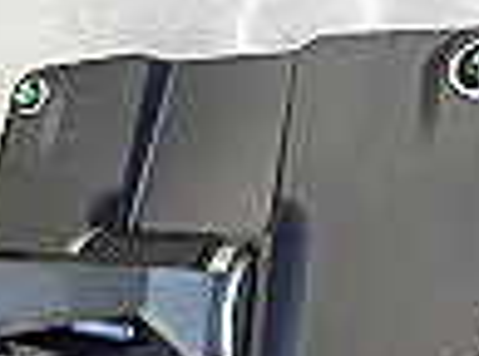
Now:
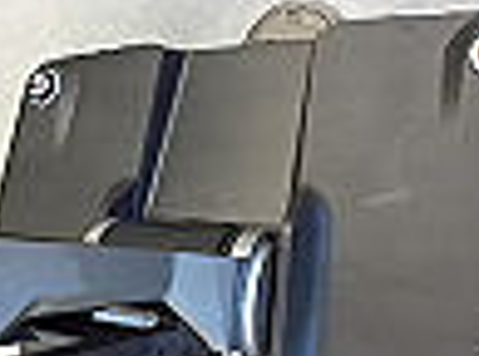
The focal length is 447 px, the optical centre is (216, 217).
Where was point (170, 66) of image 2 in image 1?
[156, 76]
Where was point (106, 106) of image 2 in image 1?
[91, 115]
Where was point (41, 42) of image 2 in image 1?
[30, 47]
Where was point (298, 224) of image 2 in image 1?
[278, 236]
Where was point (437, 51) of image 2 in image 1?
[416, 68]
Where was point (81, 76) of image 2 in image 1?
[66, 86]
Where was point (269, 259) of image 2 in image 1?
[249, 269]
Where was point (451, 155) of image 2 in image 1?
[428, 171]
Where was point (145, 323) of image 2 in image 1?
[125, 336]
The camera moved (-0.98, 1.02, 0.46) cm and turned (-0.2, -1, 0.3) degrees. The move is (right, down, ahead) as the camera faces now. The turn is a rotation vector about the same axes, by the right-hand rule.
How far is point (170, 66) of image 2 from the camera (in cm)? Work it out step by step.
Match in image 1: (156, 76)
Lens distortion: small
Corrected for the turn = (156, 76) rotated by (0.2, 1, -0.3) degrees = (163, 75)
Parallax in y = 75 - 66 = 9 px, too small to triangulate
Depth ~ 57.2 cm
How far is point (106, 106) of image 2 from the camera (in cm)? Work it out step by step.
Match in image 1: (91, 115)
Lens distortion: small
Corrected for the turn = (91, 115) rotated by (0.2, 1, -0.3) degrees = (99, 114)
Parallax in y = 114 - 106 = 8 px, too small to triangulate
Depth ~ 57.4 cm
